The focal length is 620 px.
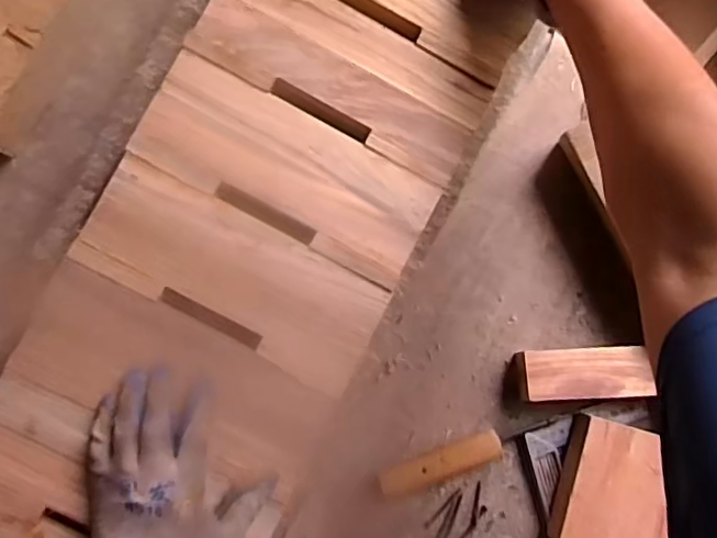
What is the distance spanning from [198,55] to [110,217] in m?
0.156

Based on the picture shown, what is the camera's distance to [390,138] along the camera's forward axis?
0.532 metres

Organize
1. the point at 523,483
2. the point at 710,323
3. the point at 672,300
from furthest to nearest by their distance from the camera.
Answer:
the point at 523,483 > the point at 672,300 > the point at 710,323

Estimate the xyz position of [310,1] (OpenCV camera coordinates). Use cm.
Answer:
(-4.1, -23.0, 53.2)

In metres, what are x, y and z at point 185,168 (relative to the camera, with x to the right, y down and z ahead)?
(-0.146, -0.084, 0.523)

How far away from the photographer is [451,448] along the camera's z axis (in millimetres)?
605

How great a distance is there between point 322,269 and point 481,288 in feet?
0.624

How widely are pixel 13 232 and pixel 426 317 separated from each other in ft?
1.329

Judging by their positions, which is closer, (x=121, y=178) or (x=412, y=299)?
(x=121, y=178)

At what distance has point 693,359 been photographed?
29.3cm

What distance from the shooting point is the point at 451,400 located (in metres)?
0.625

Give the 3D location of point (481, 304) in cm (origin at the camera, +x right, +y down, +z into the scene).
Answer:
(12.7, 3.7, 63.3)

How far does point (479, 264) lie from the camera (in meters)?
0.635

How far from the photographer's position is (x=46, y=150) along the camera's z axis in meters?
0.597

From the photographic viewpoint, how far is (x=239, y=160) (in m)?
0.527

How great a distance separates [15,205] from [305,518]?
41.3cm

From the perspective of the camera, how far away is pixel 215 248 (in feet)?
1.713

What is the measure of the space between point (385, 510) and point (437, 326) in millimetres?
192

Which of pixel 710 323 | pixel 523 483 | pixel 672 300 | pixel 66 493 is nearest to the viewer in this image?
pixel 710 323

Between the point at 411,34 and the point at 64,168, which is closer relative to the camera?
the point at 411,34

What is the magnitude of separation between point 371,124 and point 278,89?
0.280 ft

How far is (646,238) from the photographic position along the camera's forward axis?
1.205 feet

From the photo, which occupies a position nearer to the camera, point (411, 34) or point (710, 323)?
point (710, 323)
